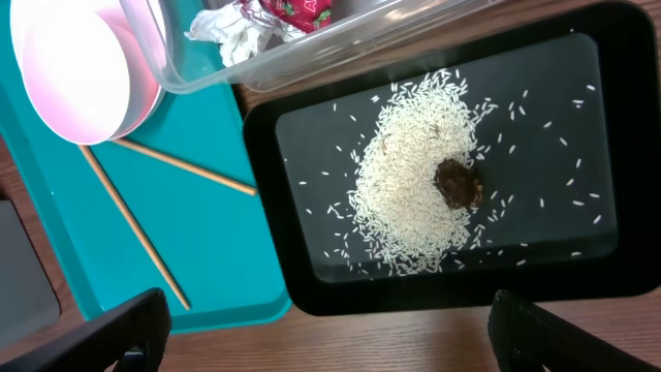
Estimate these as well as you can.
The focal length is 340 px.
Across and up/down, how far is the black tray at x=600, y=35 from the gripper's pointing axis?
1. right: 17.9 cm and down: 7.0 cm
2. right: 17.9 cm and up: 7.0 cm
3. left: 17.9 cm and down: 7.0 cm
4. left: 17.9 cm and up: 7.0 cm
2
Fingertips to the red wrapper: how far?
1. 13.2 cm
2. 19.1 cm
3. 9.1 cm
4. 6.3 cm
2
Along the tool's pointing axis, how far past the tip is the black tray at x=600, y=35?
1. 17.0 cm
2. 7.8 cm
1
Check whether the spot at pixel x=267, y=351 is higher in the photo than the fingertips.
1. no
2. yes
1
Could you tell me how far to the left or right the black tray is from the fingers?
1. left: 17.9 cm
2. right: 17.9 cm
2
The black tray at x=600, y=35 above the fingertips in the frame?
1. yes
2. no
1
